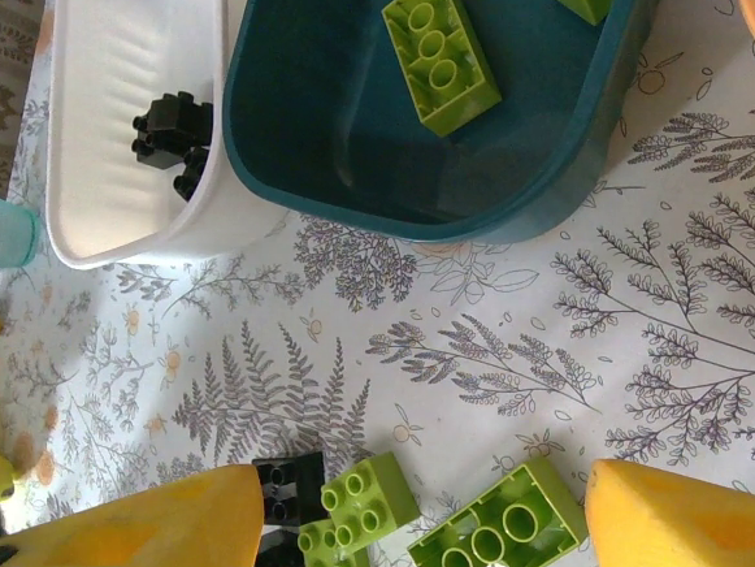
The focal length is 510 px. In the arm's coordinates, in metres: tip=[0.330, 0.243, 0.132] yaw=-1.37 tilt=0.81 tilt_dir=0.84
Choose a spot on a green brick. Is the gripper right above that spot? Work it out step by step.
Green brick: at (450, 81)
Where the gripper would land: (587, 433)
Gap right in the picture ≈ -0.036 m
Gap up in the picture ≈ 0.142 m
Picture right, in the arm's axes = (cos(yaw), sin(yaw)) = (cos(-1.37), sin(-1.37)) = (0.199, -0.980)
Picture up, in the arm's axes = (-sin(yaw), cos(yaw)) = (0.980, 0.199)
Move = gap right · picture right + gap up · picture up = -0.036 · (0.199, -0.980) + 0.142 · (0.980, 0.199) = (0.132, 0.064) m
Target = tip + move = (0.330, 0.243) + (0.132, 0.064) = (0.462, 0.307) m
Distance to move = √(0.132² + 0.064²) = 0.147 m
Lined up (within 0.02 m)? 0.147 ≥ 0.02, so no
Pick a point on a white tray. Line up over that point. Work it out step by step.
White tray: at (133, 42)
Where the gripper would land: (587, 433)
Gap right in the picture ≈ -0.286 m
Gap up in the picture ≈ 0.263 m
Picture right, in the arm's axes = (cos(yaw), sin(yaw)) = (cos(-1.37), sin(-1.37)) = (0.199, -0.980)
Picture up, in the arm's axes = (-sin(yaw), cos(yaw)) = (0.980, 0.199)
Move = gap right · picture right + gap up · picture up = -0.286 · (0.199, -0.980) + 0.263 · (0.980, 0.199) = (0.201, 0.333) m
Target = tip + move = (0.330, 0.243) + (0.201, 0.333) = (0.531, 0.576) m
Distance to move = √(0.201² + 0.333²) = 0.389 m
Lined up before the move (within 0.02 m)? 0.389 ≥ 0.02, so no
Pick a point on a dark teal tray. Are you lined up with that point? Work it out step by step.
Dark teal tray: at (329, 142)
Where the gripper would land: (587, 433)
Gap right in the picture ≈ -0.114 m
Gap up in the picture ≈ 0.143 m
Picture right, in the arm's axes = (cos(yaw), sin(yaw)) = (cos(-1.37), sin(-1.37)) = (0.199, -0.980)
Picture up, in the arm's axes = (-sin(yaw), cos(yaw)) = (0.980, 0.199)
Move = gap right · picture right + gap up · picture up = -0.114 · (0.199, -0.980) + 0.143 · (0.980, 0.199) = (0.117, 0.140) m
Target = tip + move = (0.330, 0.243) + (0.117, 0.140) = (0.447, 0.383) m
Distance to move = √(0.117² + 0.140²) = 0.182 m
Lined up (within 0.02 m)? 0.182 ≥ 0.02, so no
